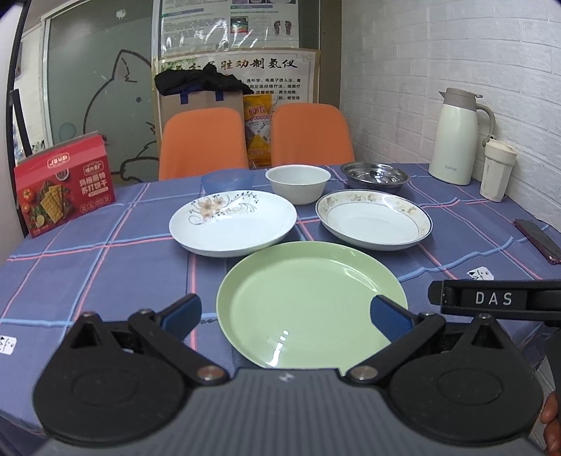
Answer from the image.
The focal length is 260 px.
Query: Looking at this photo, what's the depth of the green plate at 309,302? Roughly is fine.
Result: Approximately 255 mm
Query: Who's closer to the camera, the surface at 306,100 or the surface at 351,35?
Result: The surface at 351,35
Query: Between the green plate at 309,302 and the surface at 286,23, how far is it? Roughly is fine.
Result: Approximately 1520 mm
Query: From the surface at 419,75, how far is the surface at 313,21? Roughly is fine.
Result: Approximately 828 mm
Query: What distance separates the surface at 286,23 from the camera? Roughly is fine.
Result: Approximately 1123 mm
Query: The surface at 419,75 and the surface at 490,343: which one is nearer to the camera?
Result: The surface at 490,343
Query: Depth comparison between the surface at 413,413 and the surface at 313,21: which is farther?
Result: The surface at 313,21
